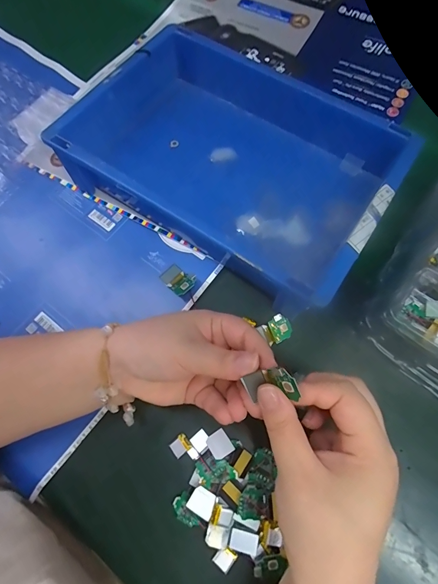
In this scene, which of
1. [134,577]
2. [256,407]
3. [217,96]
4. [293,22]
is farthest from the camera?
[293,22]

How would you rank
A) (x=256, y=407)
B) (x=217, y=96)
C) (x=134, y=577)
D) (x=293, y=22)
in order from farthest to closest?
(x=293, y=22) > (x=217, y=96) > (x=134, y=577) > (x=256, y=407)

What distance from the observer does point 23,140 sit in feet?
1.30

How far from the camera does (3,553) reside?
0.19 meters

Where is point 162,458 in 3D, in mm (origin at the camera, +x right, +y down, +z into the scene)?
(-51, 149, 298)

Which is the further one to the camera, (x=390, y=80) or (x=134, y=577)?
(x=390, y=80)

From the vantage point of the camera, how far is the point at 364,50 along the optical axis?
453 millimetres

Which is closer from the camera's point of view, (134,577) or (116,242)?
(134,577)

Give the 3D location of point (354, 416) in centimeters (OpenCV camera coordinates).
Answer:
(7.8, 7.2, 19.1)

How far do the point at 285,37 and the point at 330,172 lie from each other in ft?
0.83

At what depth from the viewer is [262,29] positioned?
477mm

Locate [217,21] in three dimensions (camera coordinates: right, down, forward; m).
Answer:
(-0.003, -0.397, 0.490)

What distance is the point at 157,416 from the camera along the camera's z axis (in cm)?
30.7

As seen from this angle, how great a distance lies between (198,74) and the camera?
0.40 metres

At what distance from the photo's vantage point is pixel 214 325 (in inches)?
10.04

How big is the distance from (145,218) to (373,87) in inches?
13.53

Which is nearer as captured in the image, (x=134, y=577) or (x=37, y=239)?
(x=134, y=577)

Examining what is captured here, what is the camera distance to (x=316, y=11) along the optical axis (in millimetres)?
483

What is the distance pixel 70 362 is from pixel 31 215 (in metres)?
0.21

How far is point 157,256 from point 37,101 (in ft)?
0.88

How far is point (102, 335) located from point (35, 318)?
0.12m

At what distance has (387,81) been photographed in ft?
1.42

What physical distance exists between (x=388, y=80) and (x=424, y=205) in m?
0.22
